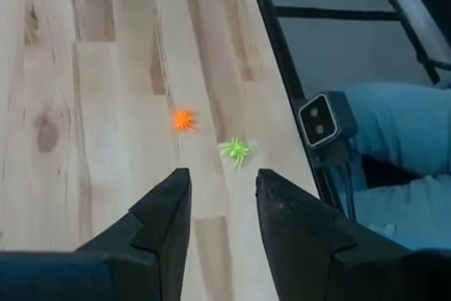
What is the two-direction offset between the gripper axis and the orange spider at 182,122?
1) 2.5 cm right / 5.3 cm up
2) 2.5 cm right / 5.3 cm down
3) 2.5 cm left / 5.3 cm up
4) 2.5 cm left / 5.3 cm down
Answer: 4
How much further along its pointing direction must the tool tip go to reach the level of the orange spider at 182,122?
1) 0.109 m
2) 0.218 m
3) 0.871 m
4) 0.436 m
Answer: 2
